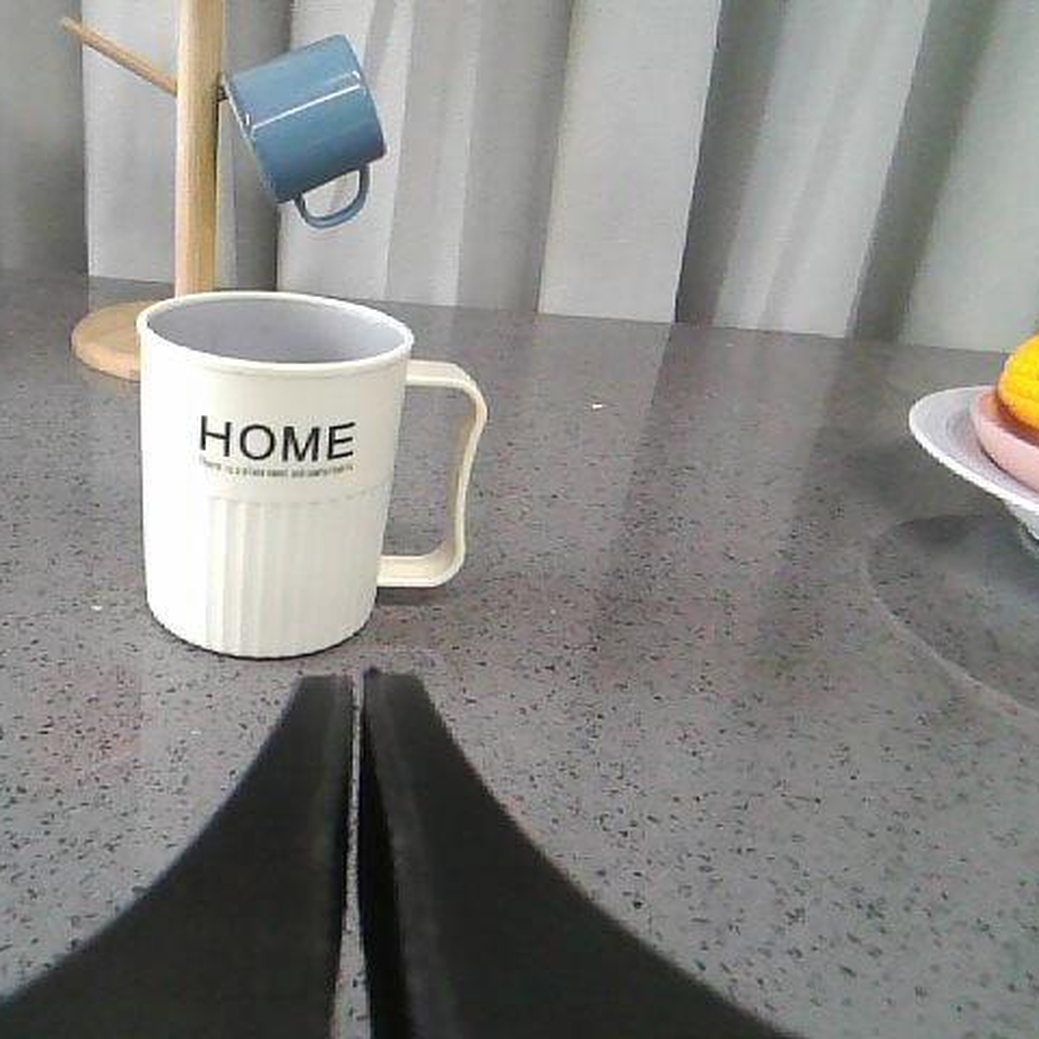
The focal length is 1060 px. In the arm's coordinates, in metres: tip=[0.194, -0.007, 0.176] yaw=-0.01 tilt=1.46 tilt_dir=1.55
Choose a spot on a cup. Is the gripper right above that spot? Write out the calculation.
Cup: pixel (275, 390)
Going straight down, the gripper lands: below the picture
Offset right in the picture: about -0.022 m
Offset up in the picture: about 0.179 m
Picture right, in the arm's axes = (cos(yaw), sin(yaw)) = (cos(-0.01), sin(-0.01)) = (1.000, -0.010)
Picture up, in the arm's axes = (-sin(yaw), cos(yaw)) = (0.010, 1.000)
Move = offset right * picture right + offset up * picture up = -0.022 * (1.000, -0.010) + 0.179 * (0.010, 1.000) = (-0.020, 0.179) m
New position = tip + move = (0.194, -0.007) + (-0.020, 0.179) = (0.174, 0.172) m
Length of the move = sqrt((-0.020)^2 + 0.179^2) = 0.180 m
Lined up (within 0.02 m)? 0.180 >= 0.02, so no
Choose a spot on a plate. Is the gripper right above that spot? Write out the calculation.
Plate: pixel (938, 421)
Going straight down, the gripper lands: below the picture
Offset right in the picture: about 0.266 m
Offset up in the picture: about 0.349 m
Picture right, in the arm's axes = (cos(yaw), sin(yaw)) = (cos(-0.01), sin(-0.01)) = (1.000, -0.010)
Picture up, in the arm's axes = (-sin(yaw), cos(yaw)) = (0.010, 1.000)
Move = offset right * picture right + offset up * picture up = 0.266 * (1.000, -0.010) + 0.349 * (0.010, 1.000) = (0.269, 0.346) m
New position = tip + move = (0.194, -0.007) + (0.269, 0.346) = (0.463, 0.339) m
Length of the move = sqrt(0.269^2 + 0.346^2) = 0.438 m
Lined up (within 0.02 m)? 0.438 >= 0.02, so no
